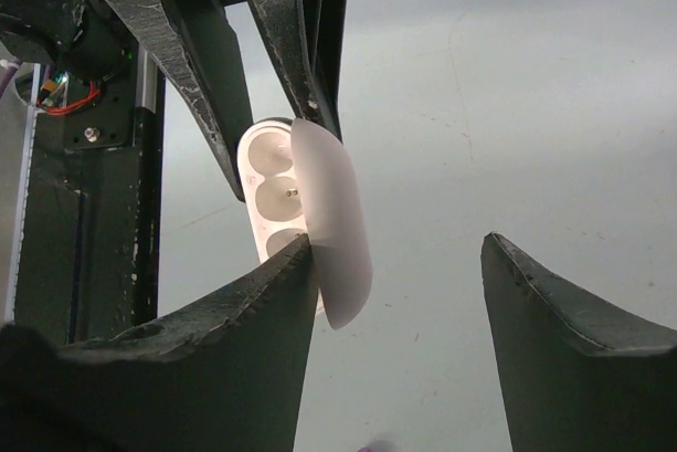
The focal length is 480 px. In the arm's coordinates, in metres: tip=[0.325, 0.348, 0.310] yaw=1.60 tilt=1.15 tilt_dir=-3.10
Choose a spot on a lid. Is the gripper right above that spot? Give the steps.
Lid: at (334, 220)
Where the gripper would land: (414, 291)
Error right in the picture ≈ -0.019 m
Error up in the picture ≈ 0.005 m
Picture right, in the arm's axes = (cos(yaw), sin(yaw)) = (cos(1.60), sin(1.60)) = (-0.029, 1.000)
Picture up, in the arm's axes = (-sin(yaw), cos(yaw)) = (-1.000, -0.029)
Move = error right × picture right + error up × picture up = -0.019 × (-0.029, 1.000) + 0.005 × (-1.000, -0.029) = (-0.004, -0.019) m
Target = tip + move = (0.325, 0.348) + (-0.004, -0.019) = (0.321, 0.329) m
Length of the move = √((-0.004)² + (-0.019)²) = 0.019 m
Lined up (within 0.02 m)? 0.019 < 0.02, so yes
